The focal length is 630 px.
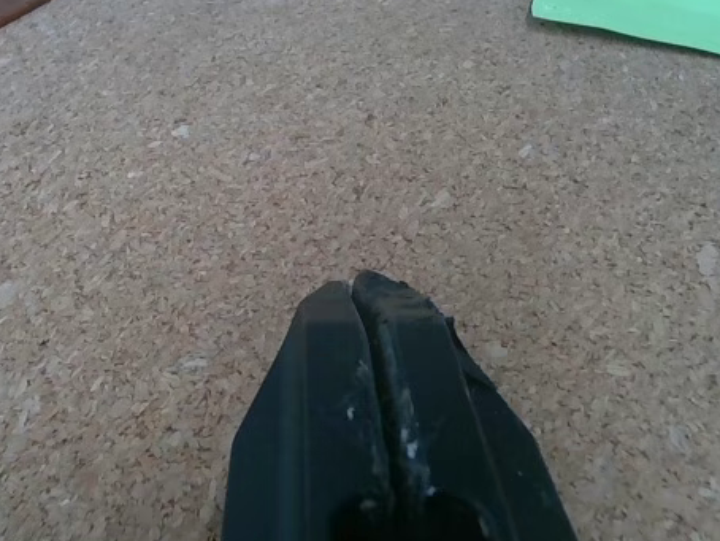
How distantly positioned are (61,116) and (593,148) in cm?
12.3

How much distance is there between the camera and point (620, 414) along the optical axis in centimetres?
9.7

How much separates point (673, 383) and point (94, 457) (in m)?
0.089

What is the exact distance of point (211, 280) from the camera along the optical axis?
0.363 feet

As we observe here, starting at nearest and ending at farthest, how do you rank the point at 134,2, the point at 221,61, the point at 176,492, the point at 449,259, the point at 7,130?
the point at 176,492 → the point at 449,259 → the point at 7,130 → the point at 221,61 → the point at 134,2

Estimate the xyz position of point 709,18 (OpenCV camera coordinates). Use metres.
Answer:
(0.097, -0.070, 0.175)

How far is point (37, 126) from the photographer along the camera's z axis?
13.8cm

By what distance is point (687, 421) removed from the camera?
9.7 centimetres

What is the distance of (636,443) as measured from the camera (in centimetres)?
9.4

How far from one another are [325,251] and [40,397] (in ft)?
0.180

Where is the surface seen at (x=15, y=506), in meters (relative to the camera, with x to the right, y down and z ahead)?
(-0.049, 0.034, 0.083)

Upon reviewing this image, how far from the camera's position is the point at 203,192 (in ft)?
0.410

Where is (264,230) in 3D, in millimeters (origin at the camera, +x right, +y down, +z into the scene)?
(-19, -8, 119)

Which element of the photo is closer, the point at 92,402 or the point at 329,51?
the point at 92,402

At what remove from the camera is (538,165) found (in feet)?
0.438

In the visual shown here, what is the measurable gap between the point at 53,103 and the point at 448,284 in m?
0.106

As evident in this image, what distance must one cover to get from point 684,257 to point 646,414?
0.117 feet

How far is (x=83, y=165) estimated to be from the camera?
5.09 inches

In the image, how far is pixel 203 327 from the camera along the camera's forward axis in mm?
104

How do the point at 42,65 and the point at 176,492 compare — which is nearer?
the point at 176,492

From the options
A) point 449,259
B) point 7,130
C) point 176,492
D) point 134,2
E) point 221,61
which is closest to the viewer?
point 176,492

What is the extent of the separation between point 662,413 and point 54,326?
9.9cm

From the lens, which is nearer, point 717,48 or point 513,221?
point 513,221
